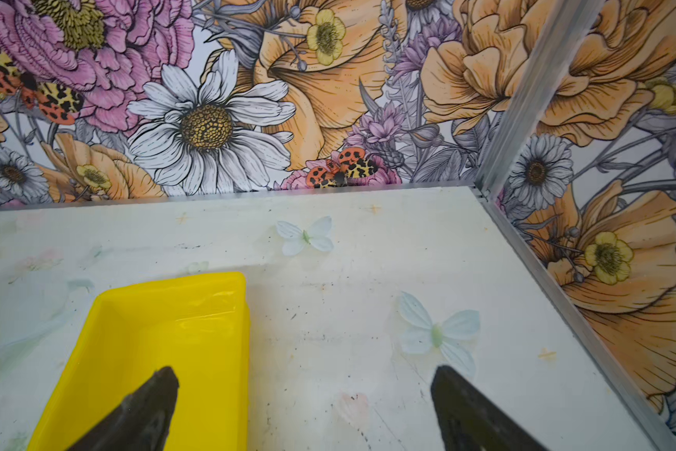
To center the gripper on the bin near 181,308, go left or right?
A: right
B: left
B

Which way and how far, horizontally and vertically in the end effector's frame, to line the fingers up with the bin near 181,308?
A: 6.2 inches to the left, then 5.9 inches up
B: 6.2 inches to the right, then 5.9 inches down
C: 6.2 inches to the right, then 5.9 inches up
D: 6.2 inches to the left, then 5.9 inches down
D

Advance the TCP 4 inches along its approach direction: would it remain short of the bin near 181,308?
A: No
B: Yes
B

